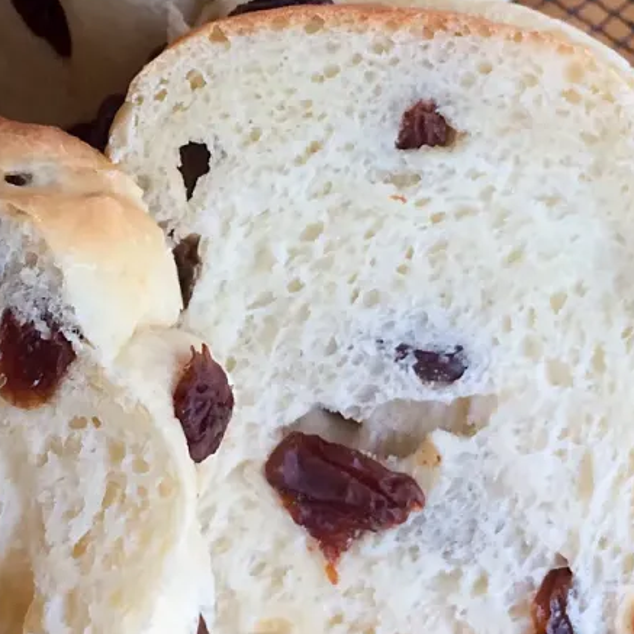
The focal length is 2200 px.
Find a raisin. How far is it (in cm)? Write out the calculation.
Position in the image: (338, 491)
Edge pixels: (266, 463), (406, 517)
Span in pixels = sqrt((406 - 266)^2 + (517 - 463)^2) = 150 px
Physical span: about 2.0 cm
Distance = focal length * physical span / span in pixels = 2200 * 2.0 / 150 = 29.3 cm
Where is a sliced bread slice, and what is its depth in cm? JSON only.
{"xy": [451, 348], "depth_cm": 29.1}
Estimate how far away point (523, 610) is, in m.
0.29
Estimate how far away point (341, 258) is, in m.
0.29
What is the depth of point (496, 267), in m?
0.29
